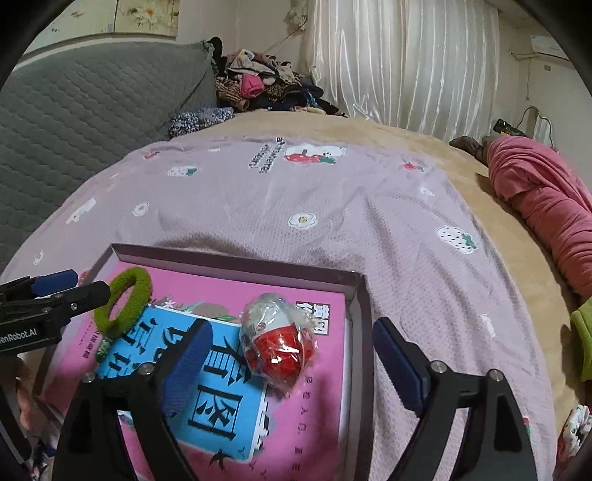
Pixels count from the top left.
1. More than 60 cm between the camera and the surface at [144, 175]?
No
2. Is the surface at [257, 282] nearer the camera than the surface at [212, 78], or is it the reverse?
The surface at [257, 282]
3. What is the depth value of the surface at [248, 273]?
Approximately 21.8 cm
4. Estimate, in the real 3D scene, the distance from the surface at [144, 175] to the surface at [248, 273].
Approximately 42.2 cm
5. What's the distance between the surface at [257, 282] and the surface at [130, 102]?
Approximately 96.5 cm
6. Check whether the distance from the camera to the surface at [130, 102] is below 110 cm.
Yes
